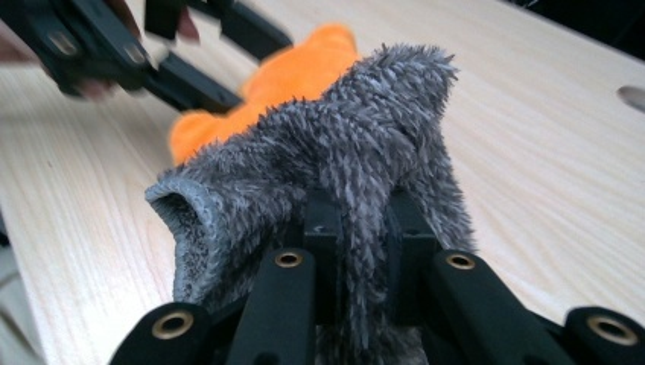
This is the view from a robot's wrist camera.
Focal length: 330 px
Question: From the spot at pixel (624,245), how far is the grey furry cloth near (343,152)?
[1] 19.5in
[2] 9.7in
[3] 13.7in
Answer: [2] 9.7in

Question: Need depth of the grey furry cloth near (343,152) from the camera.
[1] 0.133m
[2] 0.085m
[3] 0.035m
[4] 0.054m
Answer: [2] 0.085m

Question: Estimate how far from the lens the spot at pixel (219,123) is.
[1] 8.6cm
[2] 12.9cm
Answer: [2] 12.9cm

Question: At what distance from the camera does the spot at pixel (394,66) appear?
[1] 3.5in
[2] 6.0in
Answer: [1] 3.5in

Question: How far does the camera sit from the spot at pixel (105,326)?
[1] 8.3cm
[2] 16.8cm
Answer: [2] 16.8cm

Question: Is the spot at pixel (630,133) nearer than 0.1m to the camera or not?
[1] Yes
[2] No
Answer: [2] No

